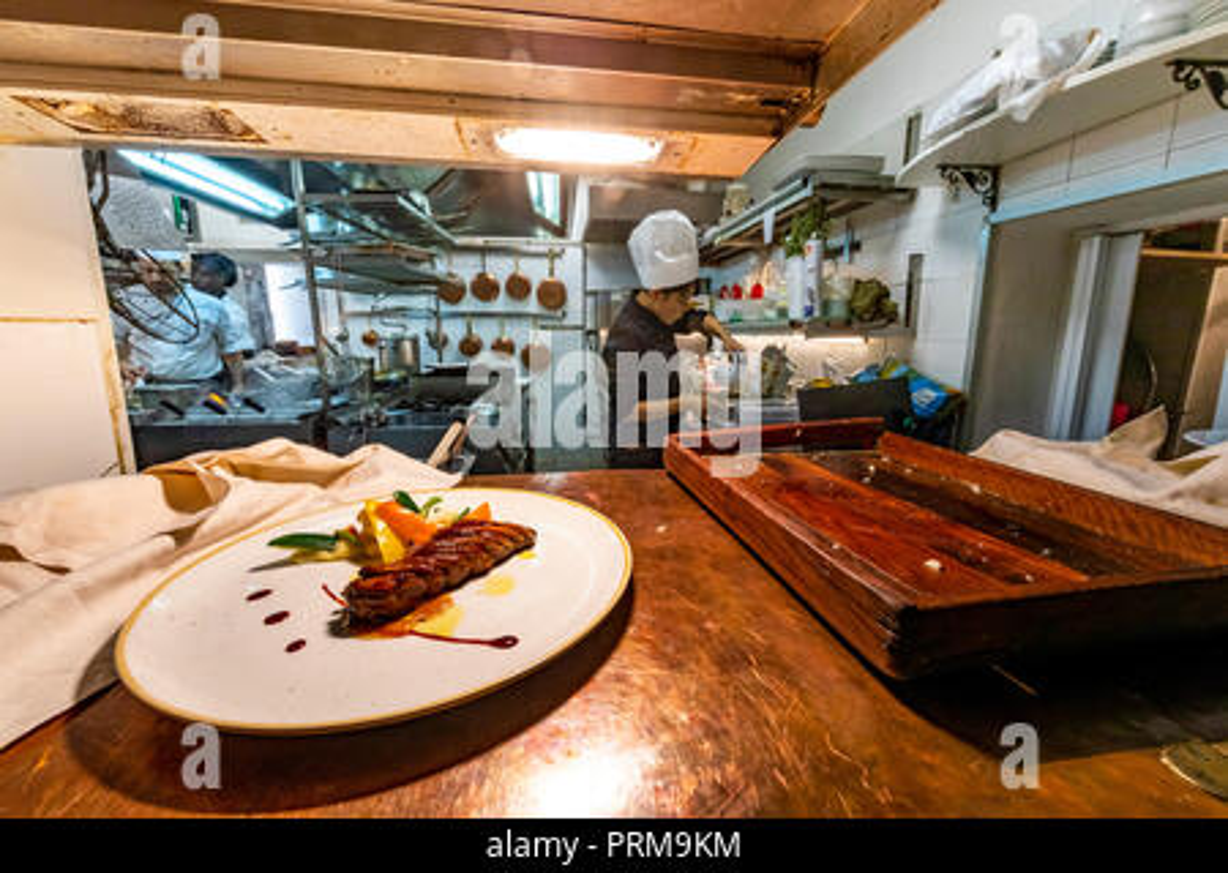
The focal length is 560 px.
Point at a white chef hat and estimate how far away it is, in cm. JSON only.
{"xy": [664, 249], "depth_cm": 180.0}
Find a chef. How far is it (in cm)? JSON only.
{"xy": [653, 339], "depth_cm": 168.2}
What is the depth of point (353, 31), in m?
0.730
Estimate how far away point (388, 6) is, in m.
0.715
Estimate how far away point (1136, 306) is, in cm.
151.8
